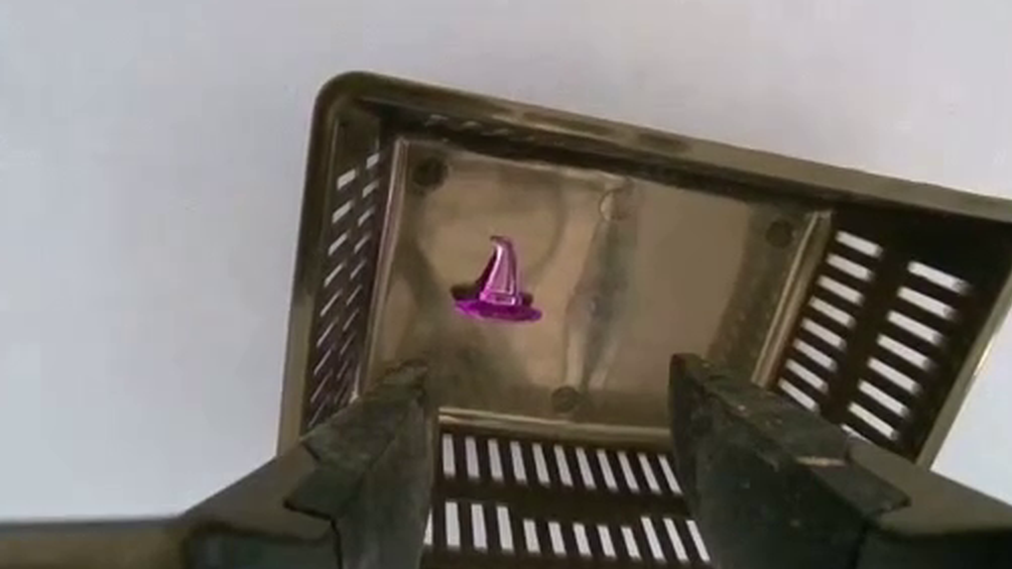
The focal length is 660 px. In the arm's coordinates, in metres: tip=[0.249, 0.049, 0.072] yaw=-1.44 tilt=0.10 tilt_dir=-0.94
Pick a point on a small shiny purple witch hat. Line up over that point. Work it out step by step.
Small shiny purple witch hat: pixel (494, 299)
Where the gripper would land: (507, 275)
Offset right in the picture ≈ -0.003 m
Offset up in the picture ≈ -0.007 m
Picture right, in the arm's axes = (cos(yaw), sin(yaw)) = (cos(-1.44), sin(-1.44)) = (0.130, -0.991)
Picture up, in the arm's axes = (-sin(yaw), cos(yaw)) = (0.991, 0.130)
Move = offset right * picture right + offset up * picture up = -0.003 * (0.130, -0.991) + (-0.007) * (0.991, 0.130) = (-0.007, 0.002) m
Target = tip + move = (0.249, 0.049) + (-0.007, 0.002) = (0.242, 0.051) m
Distance to move = sqrt((-0.007)^2 + 0.002^2) = 0.007 m
Lined up before moving (within 0.02 m)? 0.007 < 0.02, so yes
